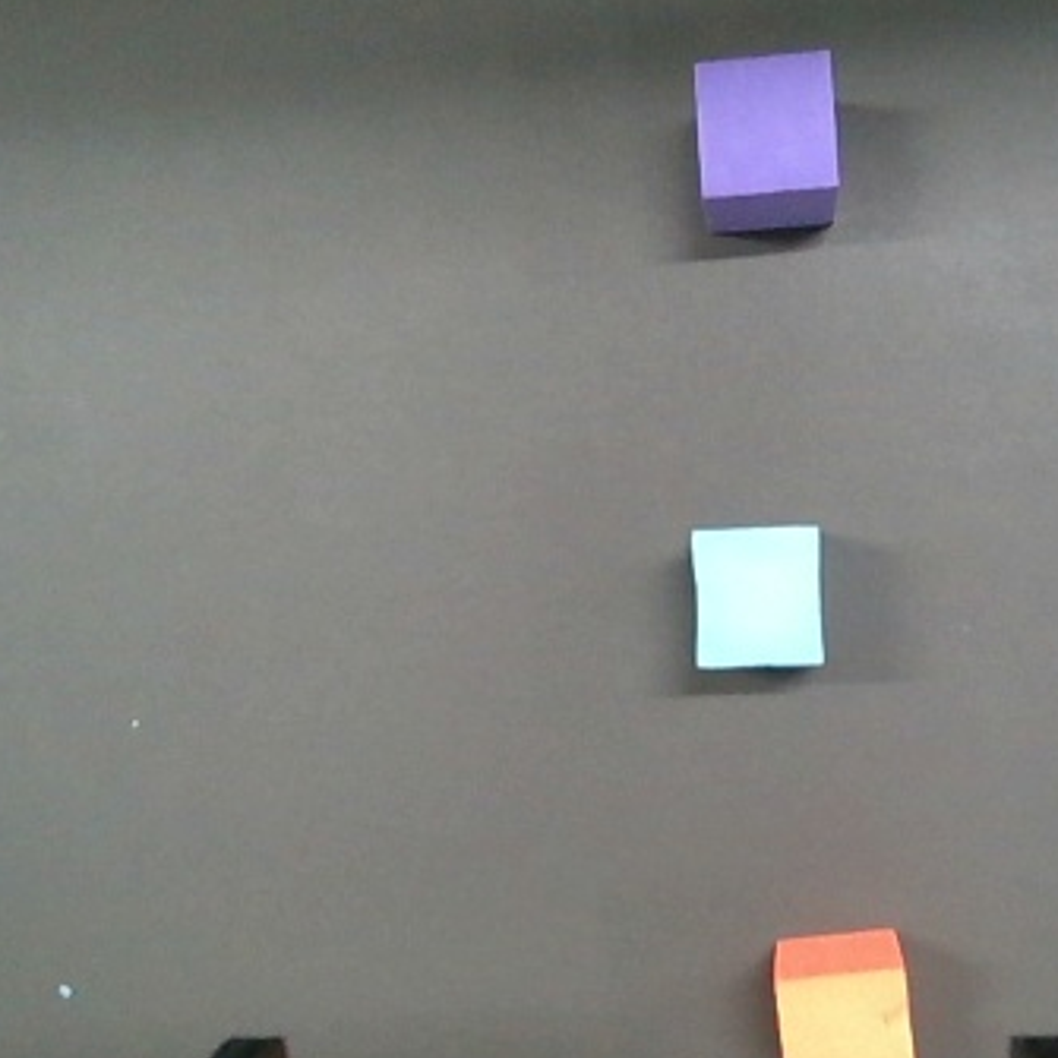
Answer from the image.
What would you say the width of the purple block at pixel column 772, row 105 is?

roughly 5.8 cm

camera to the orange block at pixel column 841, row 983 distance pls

roughly 55.9 cm

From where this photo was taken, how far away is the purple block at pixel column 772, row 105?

roughly 51.8 cm

